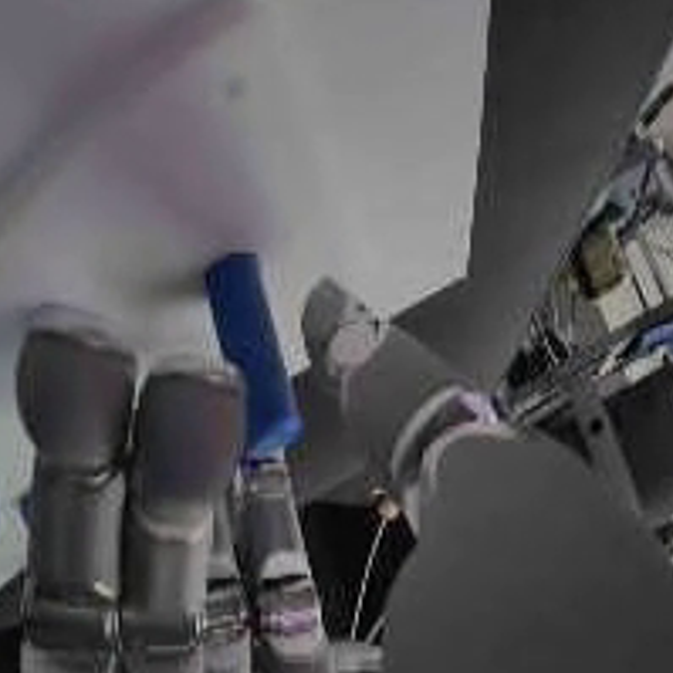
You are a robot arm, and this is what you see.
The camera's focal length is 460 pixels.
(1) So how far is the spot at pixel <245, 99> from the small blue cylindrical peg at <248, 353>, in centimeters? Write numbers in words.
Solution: five centimetres
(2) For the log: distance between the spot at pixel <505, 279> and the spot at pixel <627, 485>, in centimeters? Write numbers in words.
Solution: ninety-seven centimetres
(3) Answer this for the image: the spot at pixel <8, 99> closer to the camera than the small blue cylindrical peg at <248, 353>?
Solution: yes
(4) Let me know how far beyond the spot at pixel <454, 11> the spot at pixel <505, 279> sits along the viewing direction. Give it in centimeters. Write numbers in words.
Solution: sixteen centimetres
